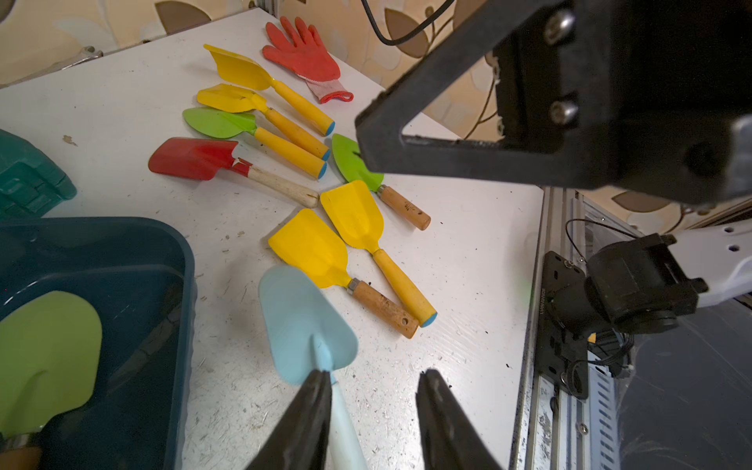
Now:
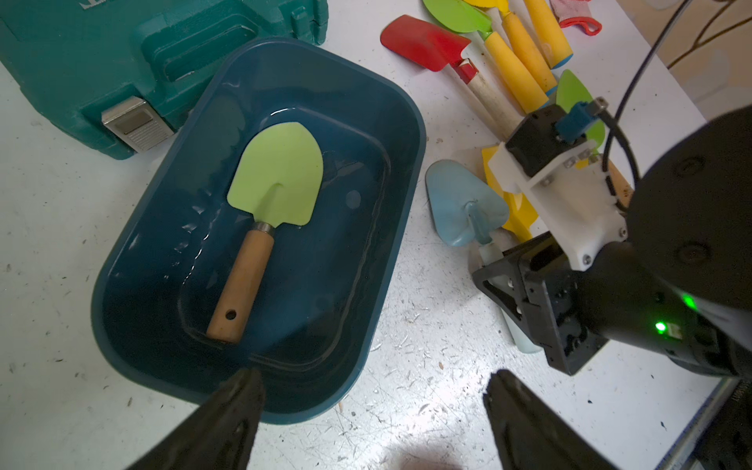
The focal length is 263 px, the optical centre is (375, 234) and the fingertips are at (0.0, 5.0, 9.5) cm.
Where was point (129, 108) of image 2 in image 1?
out of view
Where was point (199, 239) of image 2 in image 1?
out of view
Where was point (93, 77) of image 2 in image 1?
out of view
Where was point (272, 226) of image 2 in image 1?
[35, 432]
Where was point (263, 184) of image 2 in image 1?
[15, 383]
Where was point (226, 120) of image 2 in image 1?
out of view
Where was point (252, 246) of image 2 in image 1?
out of view
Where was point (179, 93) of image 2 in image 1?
out of view
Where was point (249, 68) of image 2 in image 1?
out of view
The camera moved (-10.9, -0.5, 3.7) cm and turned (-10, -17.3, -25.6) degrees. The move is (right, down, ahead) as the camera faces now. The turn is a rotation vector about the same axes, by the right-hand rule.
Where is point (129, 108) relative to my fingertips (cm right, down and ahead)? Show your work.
In image 1: out of view, so can't triangulate
Depth by eye ~ 19.3 cm
Right of the camera ~ -18.1 cm
Down from the camera ~ -8.7 cm
Offset = (right, down, depth) - fingertips = (-18.1, -8.7, 19.3) - (0.0, 5.0, 9.5) = (-18.1, -13.7, 9.8) cm
Between the fingers? no
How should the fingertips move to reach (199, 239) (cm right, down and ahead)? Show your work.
In image 1: out of view, so can't triangulate
Depth by eye ~ 22.0 cm
Right of the camera = (x - centre x) * depth / focal length = (199 - 375) * 22.0 / 263 = -14.7 cm
Down from the camera = (y - centre y) * depth / focal length = (239 - 234) * 22.0 / 263 = 0.4 cm
Offset = (right, down, depth) - fingertips = (-14.7, 0.4, 22.0) - (0.0, 5.0, 9.5) = (-14.7, -4.6, 12.5) cm
Between the fingers? no
